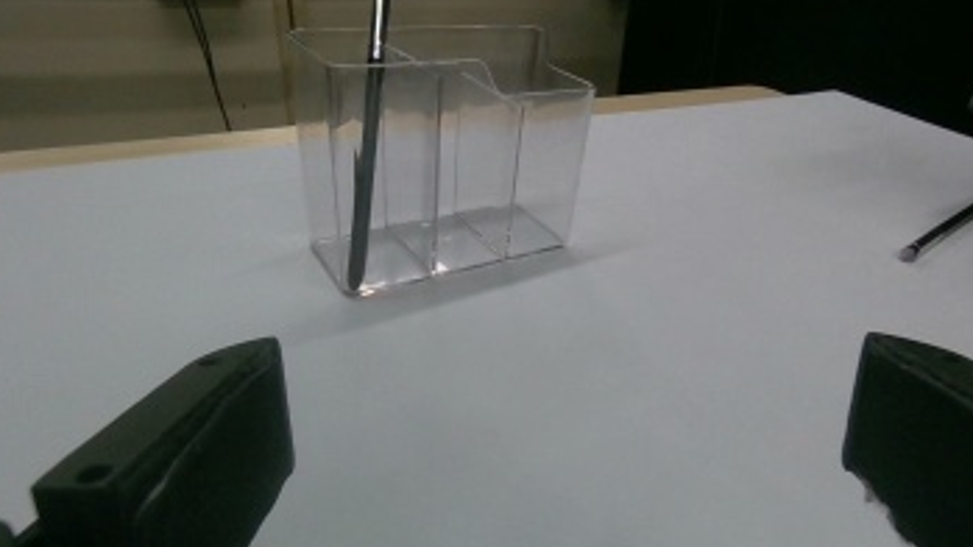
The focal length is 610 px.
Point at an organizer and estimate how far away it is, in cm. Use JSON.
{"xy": [472, 168], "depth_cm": 26.7}
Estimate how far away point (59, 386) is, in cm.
21.4
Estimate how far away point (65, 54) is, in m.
1.145
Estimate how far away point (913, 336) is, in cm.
29.2
